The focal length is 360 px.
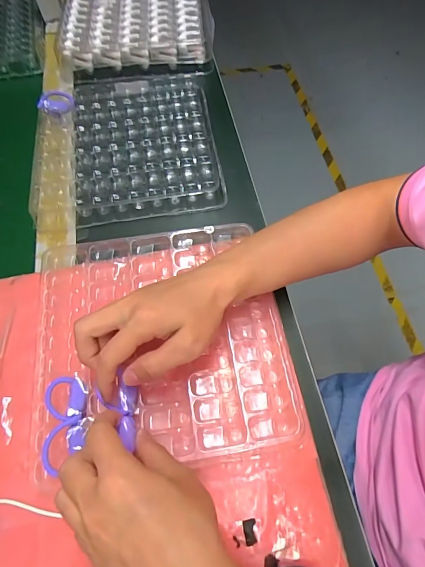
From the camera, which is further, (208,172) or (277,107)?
(277,107)

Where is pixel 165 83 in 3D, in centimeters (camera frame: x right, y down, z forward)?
(-7.3, -31.7, 56.8)

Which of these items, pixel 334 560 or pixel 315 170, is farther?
pixel 315 170

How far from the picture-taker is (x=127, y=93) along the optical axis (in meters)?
0.579

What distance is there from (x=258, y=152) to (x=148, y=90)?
1523mm

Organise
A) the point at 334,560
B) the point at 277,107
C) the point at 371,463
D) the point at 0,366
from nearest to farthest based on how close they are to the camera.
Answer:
the point at 334,560, the point at 0,366, the point at 371,463, the point at 277,107

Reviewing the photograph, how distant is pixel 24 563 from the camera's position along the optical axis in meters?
0.321

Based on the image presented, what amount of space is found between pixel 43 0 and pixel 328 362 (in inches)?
45.54

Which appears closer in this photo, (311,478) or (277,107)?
(311,478)

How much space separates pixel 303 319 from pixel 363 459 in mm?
802

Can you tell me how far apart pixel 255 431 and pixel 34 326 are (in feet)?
0.886

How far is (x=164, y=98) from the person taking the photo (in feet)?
1.839

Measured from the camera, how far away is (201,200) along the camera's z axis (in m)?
0.493

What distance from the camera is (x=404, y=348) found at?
117.4 cm

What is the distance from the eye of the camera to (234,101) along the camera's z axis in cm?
184.8

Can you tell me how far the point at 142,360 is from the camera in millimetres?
316

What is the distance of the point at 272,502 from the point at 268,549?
0.035 metres

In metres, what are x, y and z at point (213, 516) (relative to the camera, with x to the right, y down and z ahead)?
(0.001, 0.154, 0.240)

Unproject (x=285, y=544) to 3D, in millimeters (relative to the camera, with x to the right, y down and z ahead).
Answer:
(65, 229, 317)

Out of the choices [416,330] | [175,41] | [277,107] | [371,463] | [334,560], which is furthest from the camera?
[277,107]

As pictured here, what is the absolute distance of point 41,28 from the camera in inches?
26.27

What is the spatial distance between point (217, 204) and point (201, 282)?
182 mm

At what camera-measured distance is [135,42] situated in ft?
1.921
